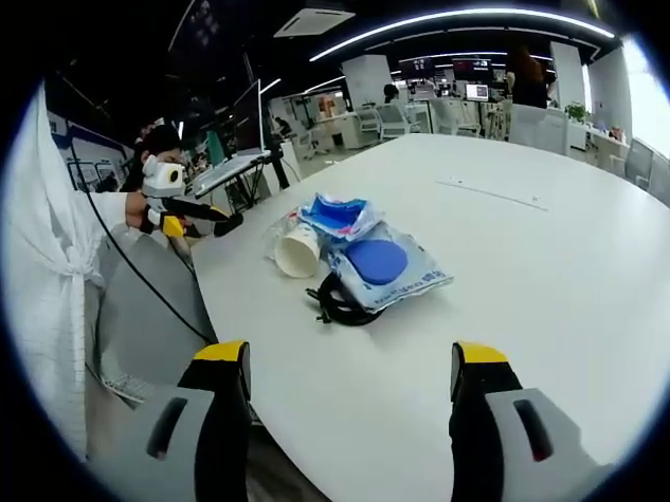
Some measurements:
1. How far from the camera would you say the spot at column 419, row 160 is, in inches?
26.0 inches
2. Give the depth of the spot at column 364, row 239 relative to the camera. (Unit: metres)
0.355 metres
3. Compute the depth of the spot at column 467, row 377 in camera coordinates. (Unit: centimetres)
6.8 centimetres
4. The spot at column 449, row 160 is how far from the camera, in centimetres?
60.5 centimetres
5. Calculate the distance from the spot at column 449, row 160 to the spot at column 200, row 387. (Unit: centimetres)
76.6 centimetres
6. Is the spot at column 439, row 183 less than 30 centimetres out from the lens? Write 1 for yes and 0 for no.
0
